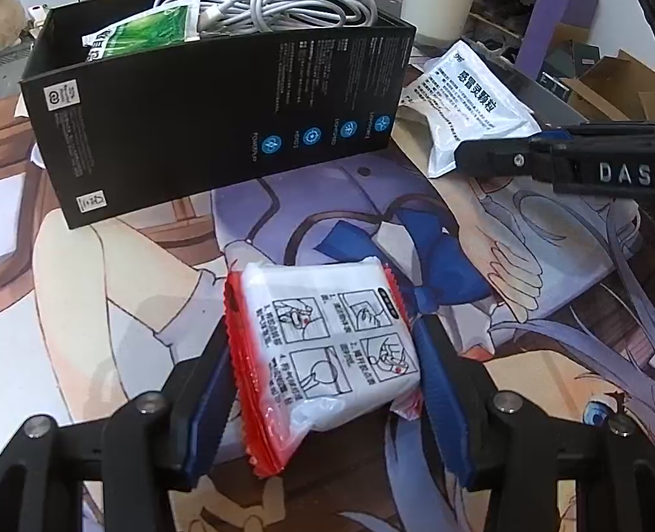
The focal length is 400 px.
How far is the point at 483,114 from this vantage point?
8.00 inches

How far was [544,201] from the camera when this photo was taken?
0.698 ft

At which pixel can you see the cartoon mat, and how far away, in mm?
(124,309), 137 mm

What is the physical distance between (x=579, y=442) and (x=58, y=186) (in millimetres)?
191

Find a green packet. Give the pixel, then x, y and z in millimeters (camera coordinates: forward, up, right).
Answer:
(144, 31), at (153, 109, -89)

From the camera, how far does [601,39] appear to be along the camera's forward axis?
1114 millimetres

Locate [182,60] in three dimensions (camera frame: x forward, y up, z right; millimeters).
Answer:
(127, 74, -54)

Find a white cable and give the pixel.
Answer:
(268,5)

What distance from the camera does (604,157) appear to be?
114 millimetres

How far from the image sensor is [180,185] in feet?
0.56

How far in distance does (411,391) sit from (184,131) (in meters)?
0.13

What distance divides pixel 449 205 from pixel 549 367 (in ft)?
0.32

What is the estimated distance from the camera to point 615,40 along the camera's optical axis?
1065mm

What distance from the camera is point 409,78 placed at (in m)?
0.29

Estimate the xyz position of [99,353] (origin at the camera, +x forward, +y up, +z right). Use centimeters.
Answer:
(12.4, -3.3, -8.0)

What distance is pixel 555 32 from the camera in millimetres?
1082

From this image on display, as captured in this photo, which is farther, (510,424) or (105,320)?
(105,320)

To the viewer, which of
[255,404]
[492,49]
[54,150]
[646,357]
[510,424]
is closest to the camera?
[510,424]

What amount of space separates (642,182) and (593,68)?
52.04 inches

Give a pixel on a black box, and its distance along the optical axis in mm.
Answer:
[216, 120], 155 mm

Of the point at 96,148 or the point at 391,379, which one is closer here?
the point at 391,379
